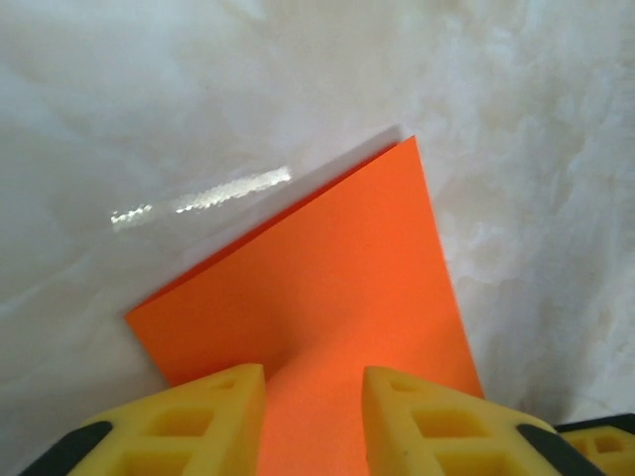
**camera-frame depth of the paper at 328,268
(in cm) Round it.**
11 centimetres

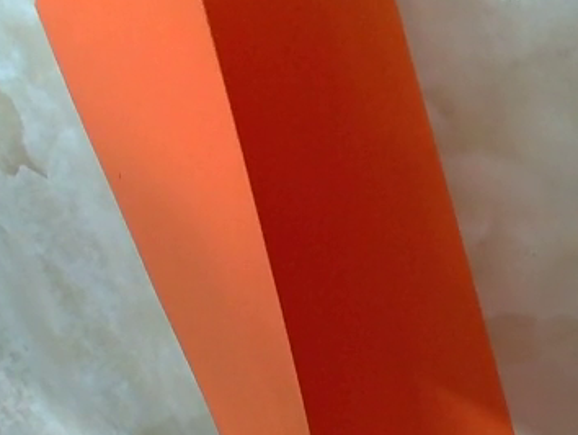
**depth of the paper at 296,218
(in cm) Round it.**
8 centimetres

